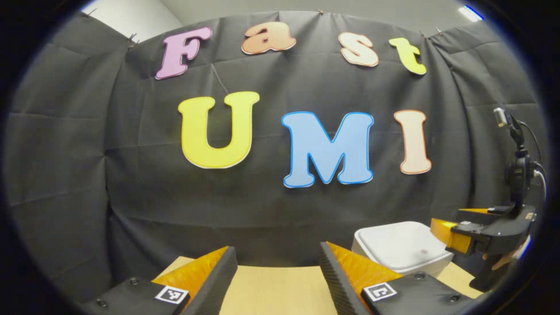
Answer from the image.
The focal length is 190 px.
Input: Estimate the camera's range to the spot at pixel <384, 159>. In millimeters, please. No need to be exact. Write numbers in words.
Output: Seven hundred sixty millimetres
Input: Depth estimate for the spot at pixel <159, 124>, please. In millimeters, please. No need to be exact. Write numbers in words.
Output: Seven hundred forty-five millimetres
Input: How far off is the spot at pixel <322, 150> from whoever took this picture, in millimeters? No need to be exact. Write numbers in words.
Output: Seven hundred fifty-six millimetres
